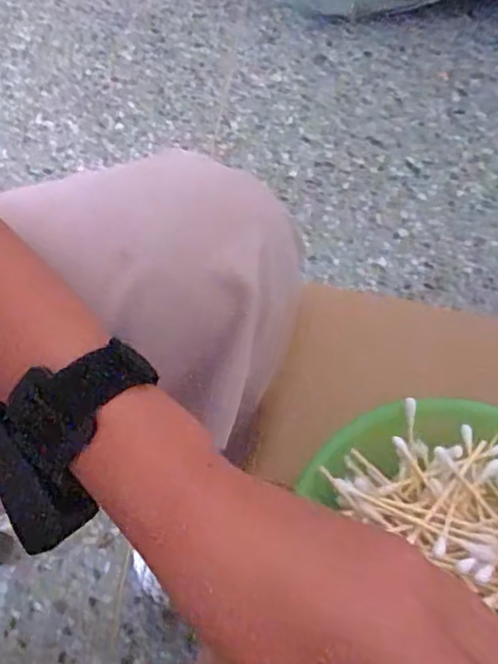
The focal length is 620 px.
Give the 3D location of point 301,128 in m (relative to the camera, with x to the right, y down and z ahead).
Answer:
(0.084, -0.374, 1.131)

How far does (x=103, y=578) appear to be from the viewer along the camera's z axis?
0.71 metres

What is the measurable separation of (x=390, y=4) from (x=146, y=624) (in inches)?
46.73

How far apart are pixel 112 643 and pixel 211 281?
1.827 ft

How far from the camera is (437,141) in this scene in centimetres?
113.5

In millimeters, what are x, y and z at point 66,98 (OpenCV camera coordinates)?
(-367, -460, 1147)

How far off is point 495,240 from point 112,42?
84.1 cm

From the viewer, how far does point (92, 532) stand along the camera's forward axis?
739 millimetres

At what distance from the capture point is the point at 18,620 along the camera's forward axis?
0.68 metres

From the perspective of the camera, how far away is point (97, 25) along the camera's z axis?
4.207ft

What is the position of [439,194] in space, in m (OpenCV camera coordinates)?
(0.305, -0.234, 1.079)

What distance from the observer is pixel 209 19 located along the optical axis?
1.31 m

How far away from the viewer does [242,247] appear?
0.29 m

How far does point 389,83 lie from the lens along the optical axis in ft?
4.03

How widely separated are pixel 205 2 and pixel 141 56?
9.70 inches

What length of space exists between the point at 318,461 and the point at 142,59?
3.717 feet

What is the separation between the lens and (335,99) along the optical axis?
1.19 meters
